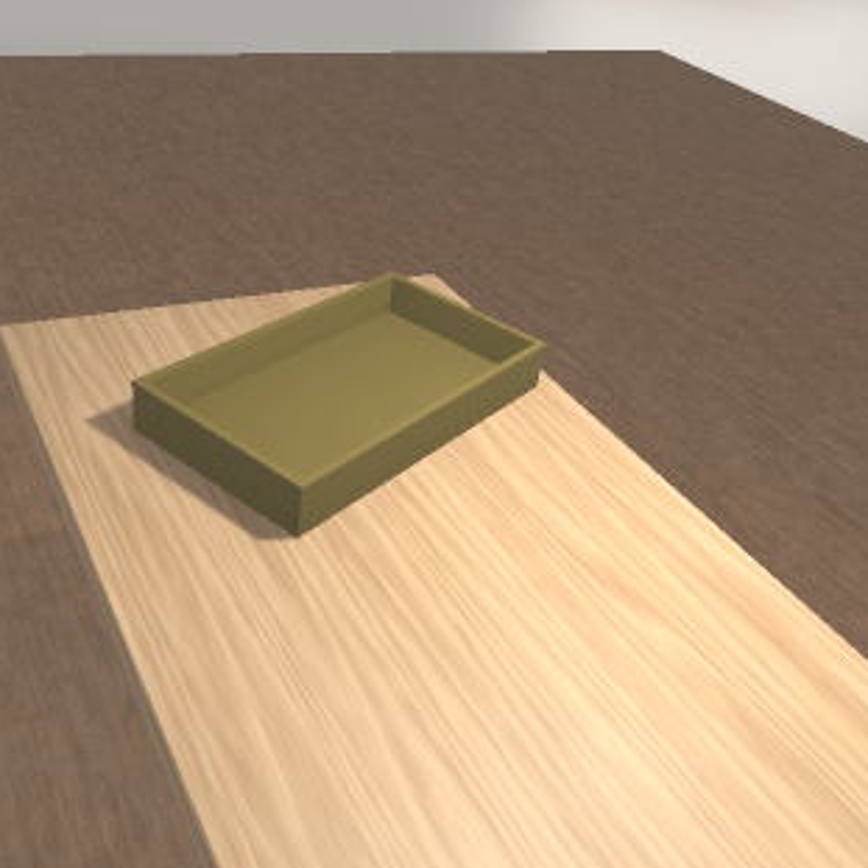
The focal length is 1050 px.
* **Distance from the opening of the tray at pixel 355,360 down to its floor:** 44 millimetres
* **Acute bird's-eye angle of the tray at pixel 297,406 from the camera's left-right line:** 53 deg
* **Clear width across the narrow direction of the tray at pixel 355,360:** 194 millimetres
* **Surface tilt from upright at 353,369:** 90 deg
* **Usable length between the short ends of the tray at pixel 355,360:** 357 millimetres
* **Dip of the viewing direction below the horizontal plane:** 34 deg
